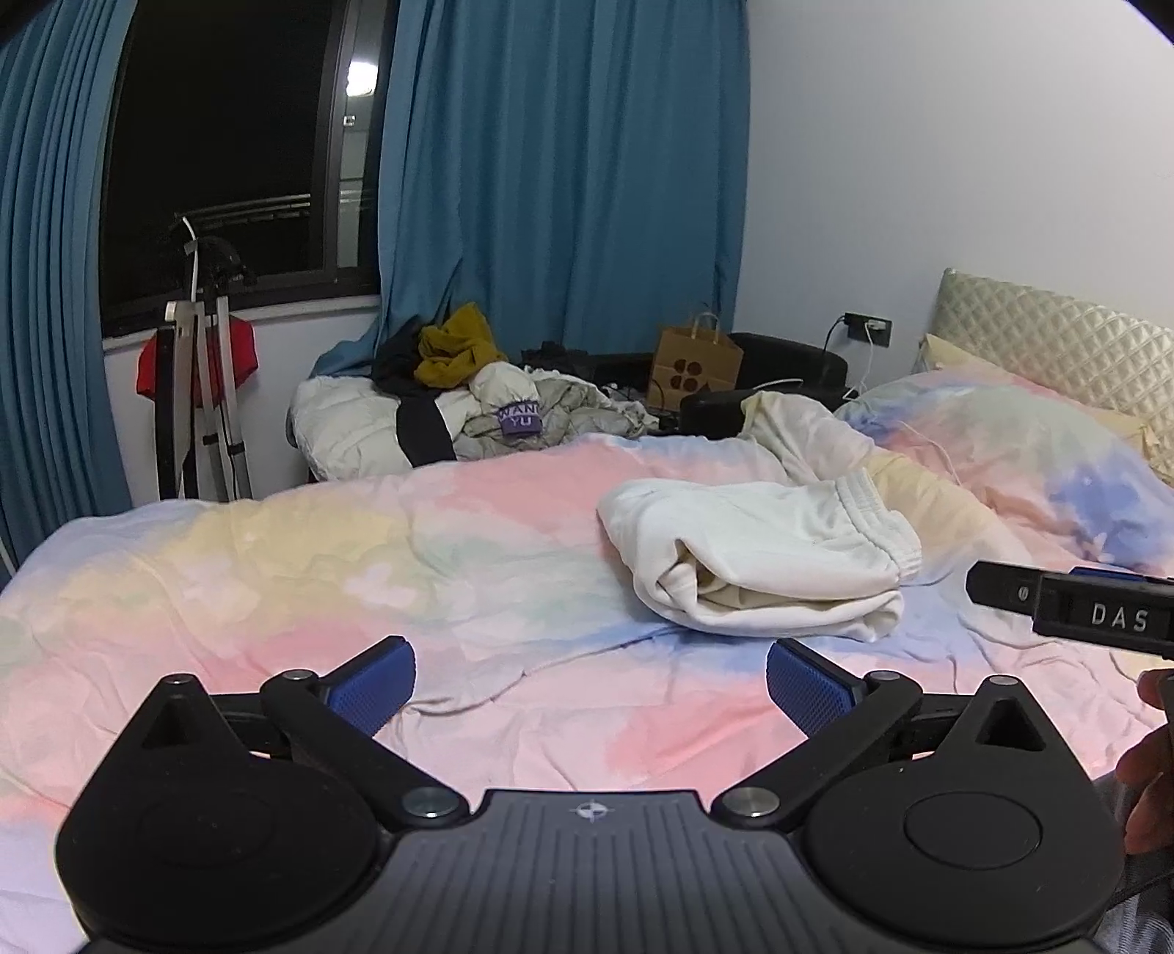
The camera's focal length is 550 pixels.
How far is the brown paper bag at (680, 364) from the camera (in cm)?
193.4
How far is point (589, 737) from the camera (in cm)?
39.2
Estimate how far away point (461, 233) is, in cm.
160.5
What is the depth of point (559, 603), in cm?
55.6
